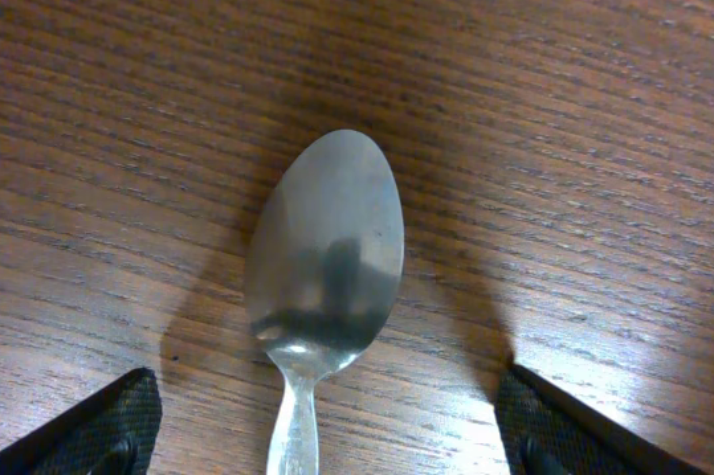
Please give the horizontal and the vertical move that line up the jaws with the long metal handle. Aiming the tool tip at the long metal handle without moving forward requires 7 mm to the left and 7 mm down.
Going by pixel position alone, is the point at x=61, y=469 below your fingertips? Yes.
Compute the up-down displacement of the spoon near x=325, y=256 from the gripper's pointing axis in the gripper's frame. In the gripper's frame, the spoon sits relative to its pointing line, up or down, at 36 mm up.
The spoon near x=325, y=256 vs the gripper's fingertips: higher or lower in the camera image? The spoon near x=325, y=256 is higher in the camera image.
